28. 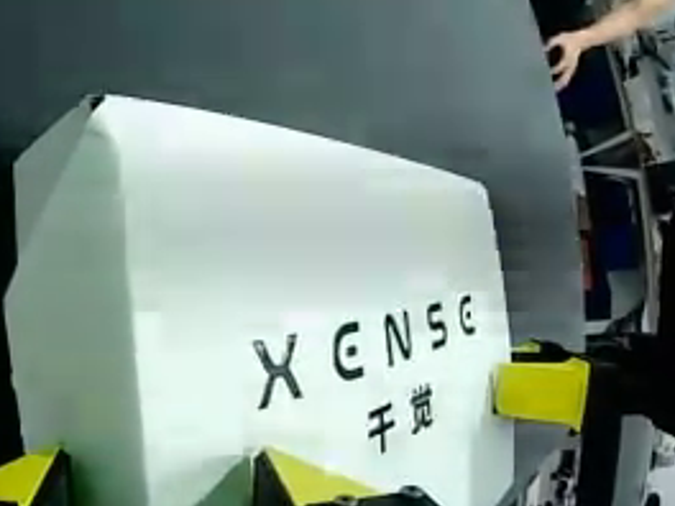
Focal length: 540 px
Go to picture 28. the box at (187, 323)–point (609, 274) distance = 463.4 cm
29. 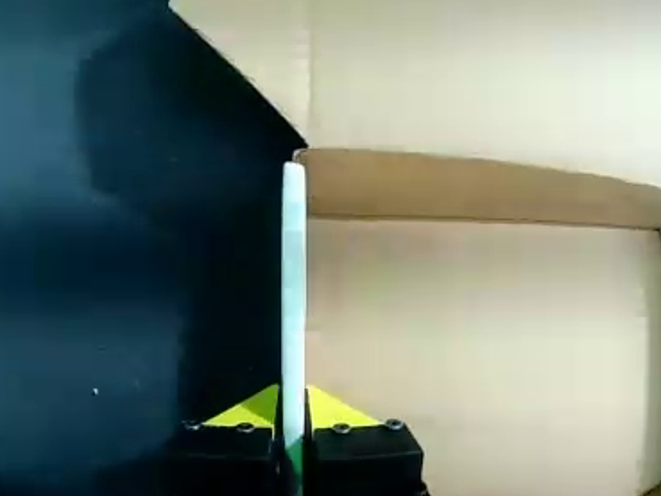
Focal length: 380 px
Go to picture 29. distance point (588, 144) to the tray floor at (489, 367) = 8.7 cm
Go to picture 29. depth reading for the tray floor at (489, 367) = 12.7 cm
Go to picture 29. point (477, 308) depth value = 13.0 cm
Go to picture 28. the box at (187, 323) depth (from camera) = 9.7 cm
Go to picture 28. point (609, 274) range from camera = 409.7 cm
